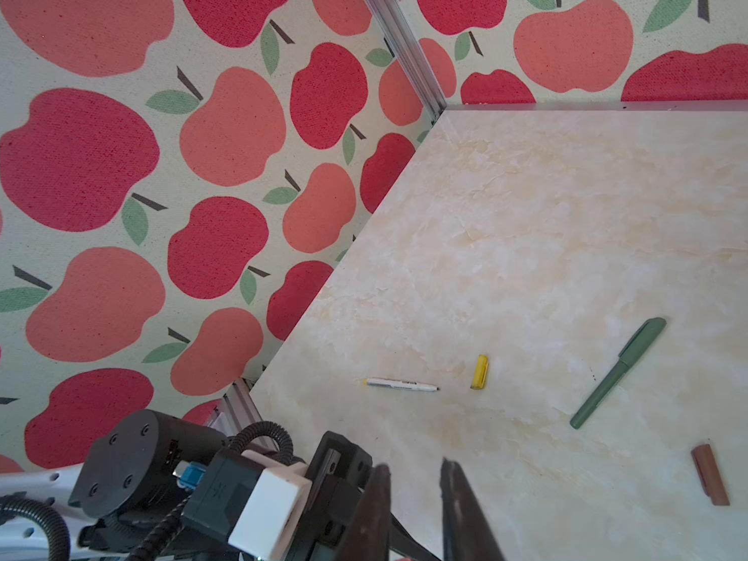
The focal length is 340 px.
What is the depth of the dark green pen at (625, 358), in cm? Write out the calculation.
Real size ≈ 14.0 cm
Opposite edges: (570, 425), (660, 317)
Size in pixels = √((660 - 570)² + (425 - 317)²) = 141 px
Distance = focal length × real size / size in pixels = 340 × 14.0 / 141 = 33.8 cm
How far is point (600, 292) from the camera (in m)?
0.403
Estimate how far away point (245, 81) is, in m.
0.558
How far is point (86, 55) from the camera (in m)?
0.437
